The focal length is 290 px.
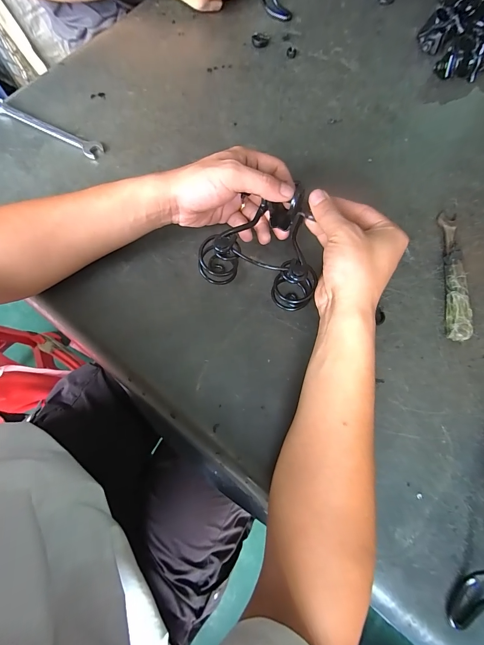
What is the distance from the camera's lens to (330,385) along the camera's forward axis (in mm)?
242

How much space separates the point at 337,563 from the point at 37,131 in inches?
23.16

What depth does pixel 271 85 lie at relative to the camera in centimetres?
43.3

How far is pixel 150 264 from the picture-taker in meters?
0.350

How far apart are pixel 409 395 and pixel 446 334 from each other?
0.084 m

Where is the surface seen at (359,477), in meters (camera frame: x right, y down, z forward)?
(0.090, 0.120, 0.220)

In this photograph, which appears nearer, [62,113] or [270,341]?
[270,341]

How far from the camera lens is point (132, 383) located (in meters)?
0.317

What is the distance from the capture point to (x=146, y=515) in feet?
1.234

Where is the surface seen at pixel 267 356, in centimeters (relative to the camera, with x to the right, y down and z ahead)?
(2.9, 3.9, 32.2)

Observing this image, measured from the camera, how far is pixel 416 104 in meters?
0.433

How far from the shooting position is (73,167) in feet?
1.252

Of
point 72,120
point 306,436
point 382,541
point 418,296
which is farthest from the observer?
point 72,120

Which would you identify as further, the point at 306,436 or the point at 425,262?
the point at 425,262

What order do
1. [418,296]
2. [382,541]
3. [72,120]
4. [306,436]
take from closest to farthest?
[306,436]
[382,541]
[418,296]
[72,120]

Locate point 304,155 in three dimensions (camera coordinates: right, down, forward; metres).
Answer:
(0.087, -0.232, 0.404)

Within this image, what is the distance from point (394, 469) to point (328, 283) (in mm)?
204

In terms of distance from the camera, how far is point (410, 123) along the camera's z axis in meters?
0.422

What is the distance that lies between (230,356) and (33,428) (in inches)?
12.16

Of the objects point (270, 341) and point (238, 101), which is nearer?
point (270, 341)

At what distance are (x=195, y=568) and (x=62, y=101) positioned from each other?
66.3 centimetres

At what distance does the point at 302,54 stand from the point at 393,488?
60.8 centimetres

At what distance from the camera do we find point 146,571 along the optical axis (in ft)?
1.155
